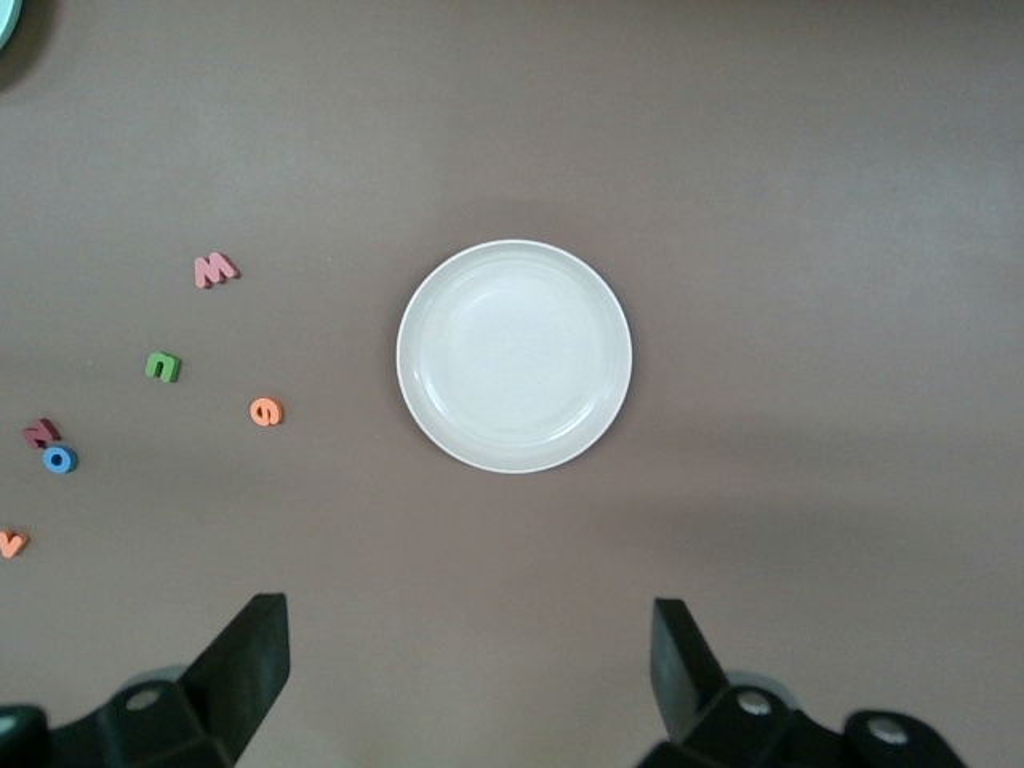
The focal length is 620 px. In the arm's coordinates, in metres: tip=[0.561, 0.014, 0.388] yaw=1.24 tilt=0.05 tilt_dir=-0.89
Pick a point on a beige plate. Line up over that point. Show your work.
Beige plate: at (512, 357)
Where the gripper would land: (511, 384)
Gap right in the image: about 0.001 m
Gap up in the image: about 0.024 m
Image right, in the arm's axes = (cos(yaw), sin(yaw)) = (cos(1.24), sin(1.24)) = (0.325, 0.946)
Image up, in the arm's axes = (-sin(yaw), cos(yaw)) = (-0.946, 0.325)
Move = gap right * image right + gap up * image up = 0.001 * (0.325, 0.946) + 0.024 * (-0.946, 0.325) = (-0.022, 0.009) m
Target = tip + move = (0.561, 0.014) + (-0.022, 0.009) = (0.539, 0.023) m
Length of the move = sqrt((-0.022)^2 + 0.009^2) = 0.024 m
Lined up already (within 0.02 m)? 0.024 >= 0.02, so no
